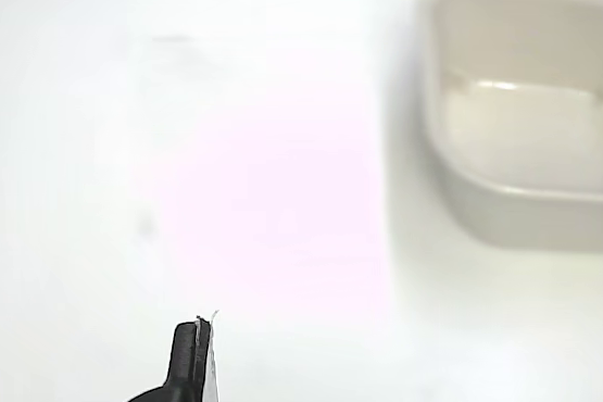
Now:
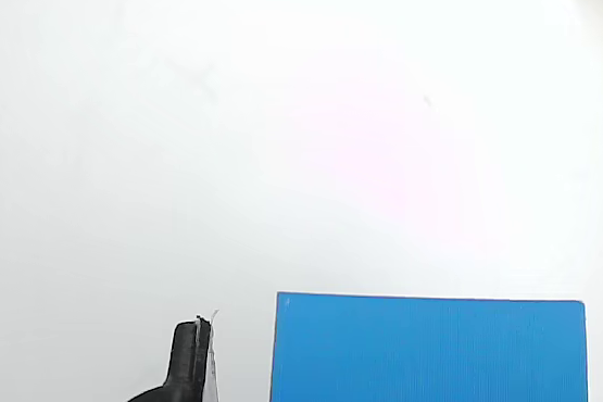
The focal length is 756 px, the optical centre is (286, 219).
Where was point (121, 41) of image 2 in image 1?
[38, 334]
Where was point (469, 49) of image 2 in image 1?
[273, 336]
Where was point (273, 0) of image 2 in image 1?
[137, 303]
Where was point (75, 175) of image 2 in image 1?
out of view
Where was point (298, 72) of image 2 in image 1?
[150, 361]
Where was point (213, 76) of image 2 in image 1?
[96, 364]
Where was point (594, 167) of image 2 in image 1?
out of view
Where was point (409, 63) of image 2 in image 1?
[226, 352]
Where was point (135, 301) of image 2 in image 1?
out of view
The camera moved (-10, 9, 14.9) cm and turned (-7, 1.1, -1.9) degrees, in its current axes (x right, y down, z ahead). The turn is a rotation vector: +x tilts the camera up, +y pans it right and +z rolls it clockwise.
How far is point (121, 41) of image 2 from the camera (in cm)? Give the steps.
In image 1: (38, 334)
Lens distortion: too large to triangulate
Estimated depth ≈ 31.3 cm
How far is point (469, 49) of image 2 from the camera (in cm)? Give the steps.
In image 1: (273, 336)
Lens distortion: too large to triangulate
Estimated depth ≈ 31.6 cm
